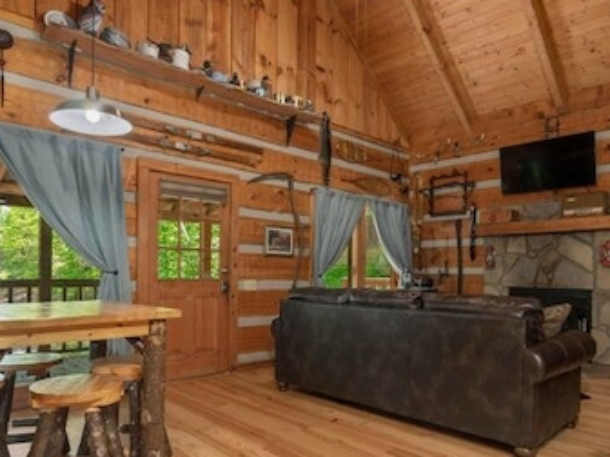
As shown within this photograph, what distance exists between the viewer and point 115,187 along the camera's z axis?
3.92 m

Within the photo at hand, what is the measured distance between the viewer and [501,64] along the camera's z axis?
5.73 meters

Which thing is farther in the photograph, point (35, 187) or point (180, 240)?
point (180, 240)

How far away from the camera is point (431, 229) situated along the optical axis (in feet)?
22.2

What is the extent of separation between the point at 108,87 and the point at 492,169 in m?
4.78

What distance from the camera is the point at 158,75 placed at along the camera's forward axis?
4.39m

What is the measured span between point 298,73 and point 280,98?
2.70 ft

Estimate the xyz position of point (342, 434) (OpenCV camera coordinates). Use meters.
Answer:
(0.24, 1.34, 2.78)

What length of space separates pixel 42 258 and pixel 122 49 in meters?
3.40

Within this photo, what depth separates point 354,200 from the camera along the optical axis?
6038 millimetres

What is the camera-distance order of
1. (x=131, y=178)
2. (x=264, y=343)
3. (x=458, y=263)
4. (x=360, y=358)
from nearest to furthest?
(x=360, y=358) → (x=131, y=178) → (x=264, y=343) → (x=458, y=263)

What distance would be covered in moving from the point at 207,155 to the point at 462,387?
3.27m

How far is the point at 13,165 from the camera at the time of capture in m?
3.42

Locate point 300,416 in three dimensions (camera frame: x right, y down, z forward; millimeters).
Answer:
(-34, 1382, 3135)

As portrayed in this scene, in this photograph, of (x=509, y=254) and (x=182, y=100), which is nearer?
(x=182, y=100)

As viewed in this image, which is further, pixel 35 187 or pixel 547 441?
pixel 35 187

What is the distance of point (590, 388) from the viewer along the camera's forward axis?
13.3 ft

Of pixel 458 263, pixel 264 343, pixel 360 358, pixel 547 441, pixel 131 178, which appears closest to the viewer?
pixel 547 441

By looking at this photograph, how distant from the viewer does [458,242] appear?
20.5 feet

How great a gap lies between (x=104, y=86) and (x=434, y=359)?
3.54 metres

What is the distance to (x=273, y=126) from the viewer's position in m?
5.33

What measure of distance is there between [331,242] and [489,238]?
2140 mm

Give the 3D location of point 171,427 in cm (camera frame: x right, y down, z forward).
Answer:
(-90, 136, 289)
